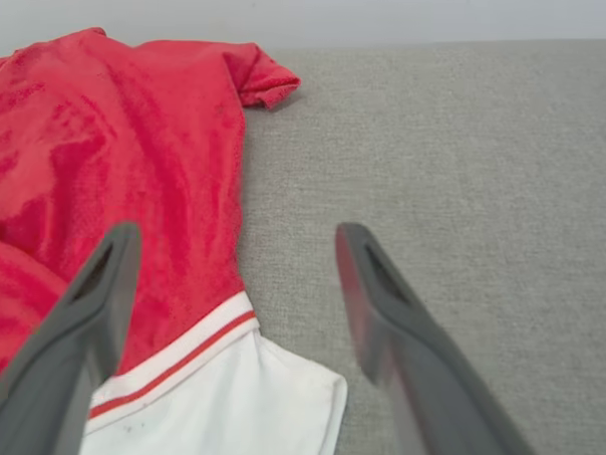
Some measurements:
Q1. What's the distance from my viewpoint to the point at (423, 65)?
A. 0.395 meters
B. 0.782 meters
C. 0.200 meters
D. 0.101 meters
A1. A

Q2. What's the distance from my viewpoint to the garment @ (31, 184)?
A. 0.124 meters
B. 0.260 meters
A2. B

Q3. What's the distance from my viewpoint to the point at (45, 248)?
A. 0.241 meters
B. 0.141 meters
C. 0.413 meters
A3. A

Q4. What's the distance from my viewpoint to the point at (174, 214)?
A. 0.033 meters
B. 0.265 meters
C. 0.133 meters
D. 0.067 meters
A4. B

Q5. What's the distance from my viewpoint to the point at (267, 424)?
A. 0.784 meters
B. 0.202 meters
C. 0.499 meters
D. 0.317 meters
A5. B

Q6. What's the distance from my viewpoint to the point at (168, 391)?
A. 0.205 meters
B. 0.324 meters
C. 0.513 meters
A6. A

